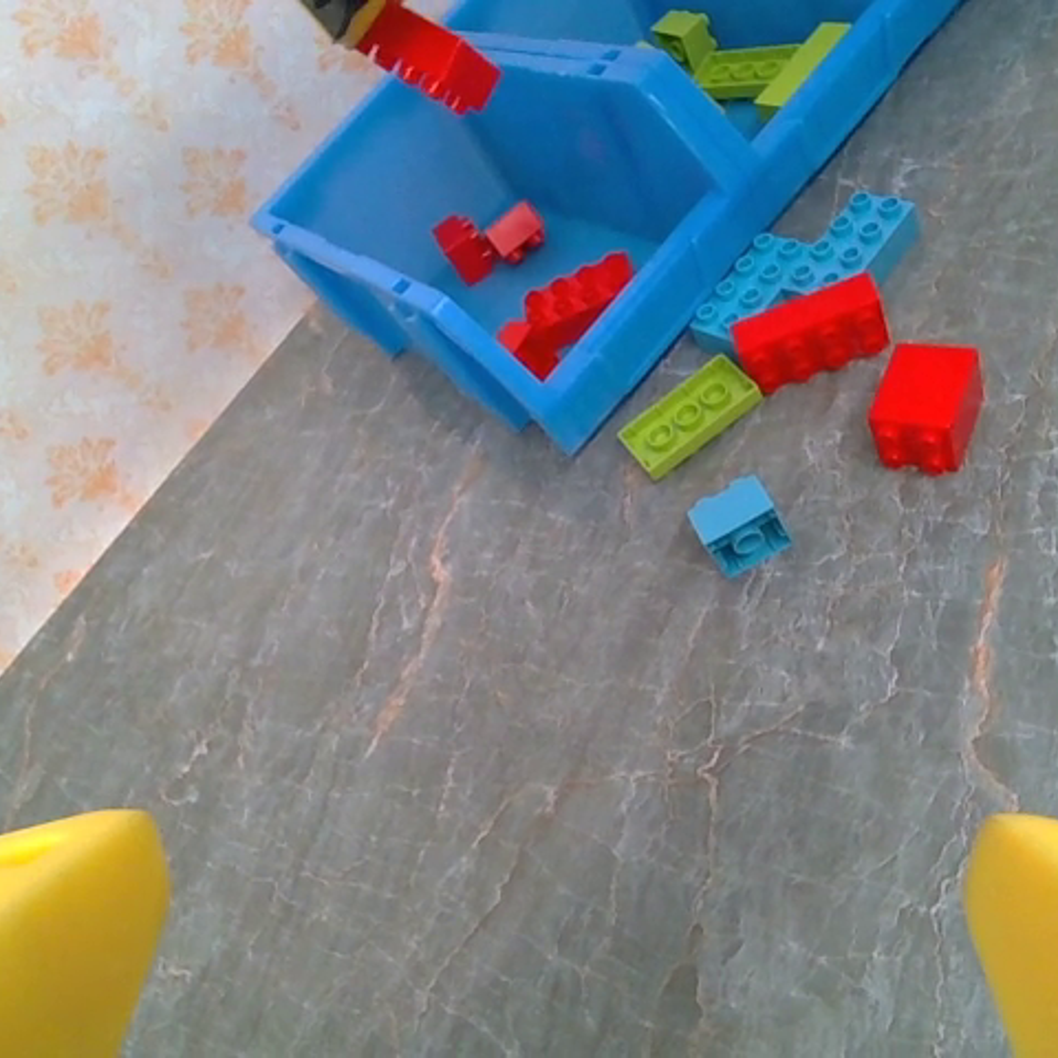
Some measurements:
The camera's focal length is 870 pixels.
Seen from the camera, the offset of the light blue plastic plate at x=805, y=263 from the flat yellow-green plastic brick at x=693, y=417 is 5.4 centimetres to the right, 7.4 centimetres up and 0.1 centimetres forward.
The answer for where the light blue plastic plate at x=805, y=263 is vertically in the image relative to the small light blue plastic brick at x=739, y=527 is up.
For horizontal centring in the image, the small light blue plastic brick at x=739, y=527 has to move to the left.
